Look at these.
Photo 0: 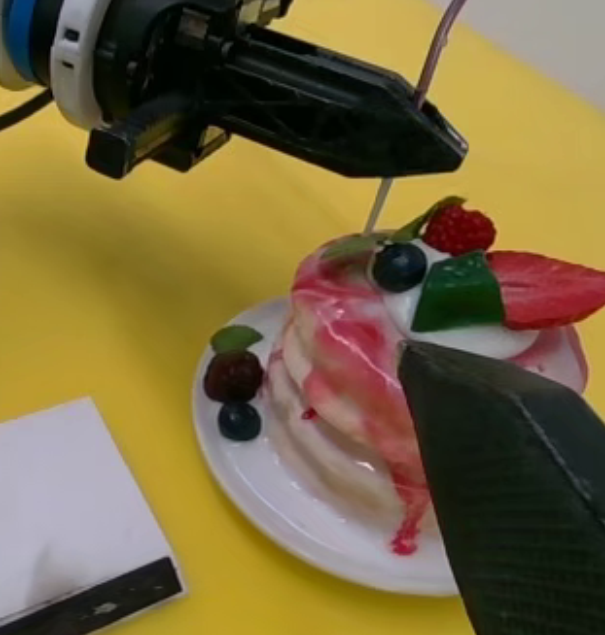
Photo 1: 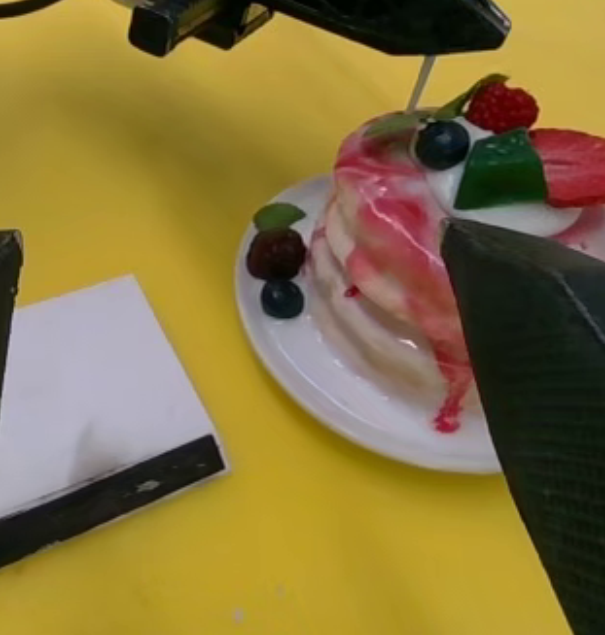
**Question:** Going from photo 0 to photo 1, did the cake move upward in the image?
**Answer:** yes

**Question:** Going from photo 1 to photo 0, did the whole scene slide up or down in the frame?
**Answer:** down

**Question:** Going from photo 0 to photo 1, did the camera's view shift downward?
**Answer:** yes

